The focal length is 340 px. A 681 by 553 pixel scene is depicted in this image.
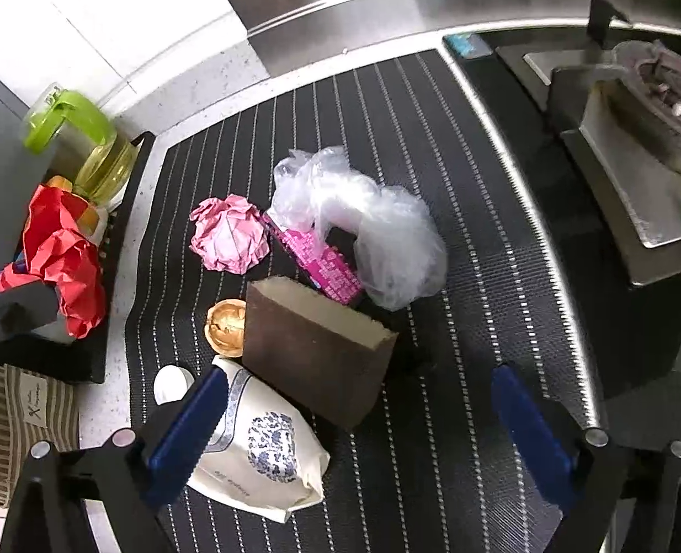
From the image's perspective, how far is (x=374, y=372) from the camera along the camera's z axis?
14.3 cm

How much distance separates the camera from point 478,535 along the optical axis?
120mm

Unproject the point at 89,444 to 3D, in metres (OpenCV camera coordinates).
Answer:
(-0.235, 0.154, 0.222)

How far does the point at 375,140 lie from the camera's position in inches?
9.04

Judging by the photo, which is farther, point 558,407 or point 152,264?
point 152,264

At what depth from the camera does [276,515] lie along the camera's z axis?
11.9 centimetres

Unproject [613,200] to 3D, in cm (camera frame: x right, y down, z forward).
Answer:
(15.7, -4.4, 14.6)

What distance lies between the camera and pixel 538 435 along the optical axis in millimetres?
71

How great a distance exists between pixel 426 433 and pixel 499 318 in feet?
0.224

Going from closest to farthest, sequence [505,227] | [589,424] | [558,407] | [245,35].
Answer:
[558,407], [589,424], [505,227], [245,35]

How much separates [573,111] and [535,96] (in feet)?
0.144

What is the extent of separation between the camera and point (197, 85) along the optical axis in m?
0.307

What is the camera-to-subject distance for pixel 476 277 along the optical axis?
17.1 cm

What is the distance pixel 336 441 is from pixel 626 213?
0.207 m

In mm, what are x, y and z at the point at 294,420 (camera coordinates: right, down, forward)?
(-23, 69, 152)

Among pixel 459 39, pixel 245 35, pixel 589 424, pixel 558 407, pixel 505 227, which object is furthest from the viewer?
pixel 245 35

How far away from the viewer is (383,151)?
22.3cm

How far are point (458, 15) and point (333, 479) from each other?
39.8 centimetres

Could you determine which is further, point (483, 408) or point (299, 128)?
point (299, 128)

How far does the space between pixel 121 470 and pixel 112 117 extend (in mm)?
424

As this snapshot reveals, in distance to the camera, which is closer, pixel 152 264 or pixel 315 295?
pixel 315 295

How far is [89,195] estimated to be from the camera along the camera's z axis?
1.033ft

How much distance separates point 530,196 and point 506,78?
11.4cm
